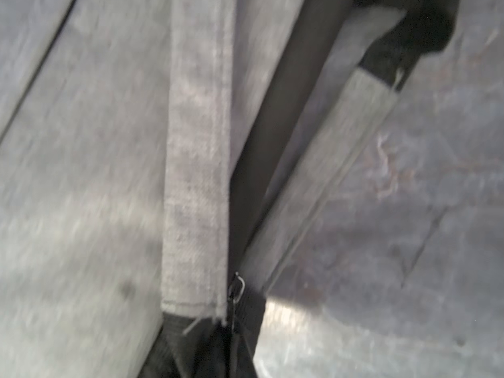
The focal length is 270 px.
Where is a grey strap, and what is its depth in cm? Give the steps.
Position in the image: (195, 236)
Edge pixels: (167, 138), (229, 140)
Size in the image = √((229 - 167)² + (140 - 138)²) = 62 px
Real size ≈ 1.9 cm
Depth = focal length × real size / size in the image = 270 × 1.9 / 62 = 8.3 cm
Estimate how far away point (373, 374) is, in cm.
12.0
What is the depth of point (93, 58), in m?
0.08
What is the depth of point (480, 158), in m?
0.10
